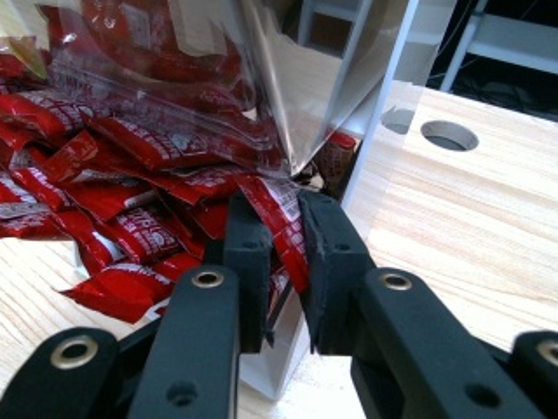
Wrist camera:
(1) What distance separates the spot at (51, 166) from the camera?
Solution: 10.4 centimeters
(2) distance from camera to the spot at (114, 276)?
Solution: 10.9 centimeters
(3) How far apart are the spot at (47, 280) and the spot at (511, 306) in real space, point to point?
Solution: 26.9 centimeters
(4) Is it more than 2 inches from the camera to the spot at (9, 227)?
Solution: Yes
